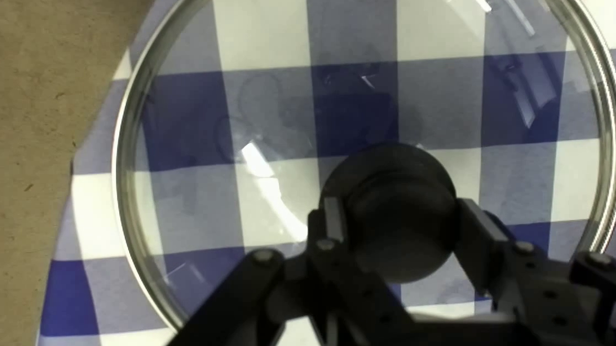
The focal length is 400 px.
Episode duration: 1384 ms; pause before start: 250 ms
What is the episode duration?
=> 1384 ms
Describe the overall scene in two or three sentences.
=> A round glass lid with a metal rim and a black knob rests over a blue and white checked cloth. Black gripper parts reach in from the bottom of the view, close to the knob. A plain brown surface shows at the left.
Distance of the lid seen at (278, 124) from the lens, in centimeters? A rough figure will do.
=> 19 cm
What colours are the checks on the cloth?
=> Blue and white
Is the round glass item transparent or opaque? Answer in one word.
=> Transparent
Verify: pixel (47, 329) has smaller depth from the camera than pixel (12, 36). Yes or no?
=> Yes
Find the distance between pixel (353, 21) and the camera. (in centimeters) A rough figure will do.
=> 18 cm
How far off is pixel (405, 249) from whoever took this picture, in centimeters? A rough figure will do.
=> 15 cm
